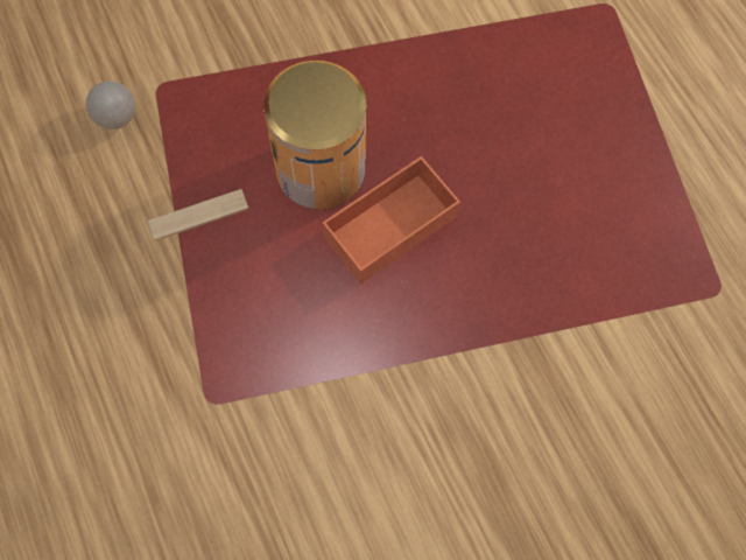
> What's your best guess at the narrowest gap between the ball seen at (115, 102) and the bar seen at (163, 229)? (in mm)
85
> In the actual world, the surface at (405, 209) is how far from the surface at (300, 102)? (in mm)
139
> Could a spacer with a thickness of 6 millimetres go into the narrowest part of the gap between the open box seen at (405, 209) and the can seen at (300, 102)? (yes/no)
Yes.
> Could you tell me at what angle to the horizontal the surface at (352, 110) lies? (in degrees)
1
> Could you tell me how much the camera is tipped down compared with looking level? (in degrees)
70
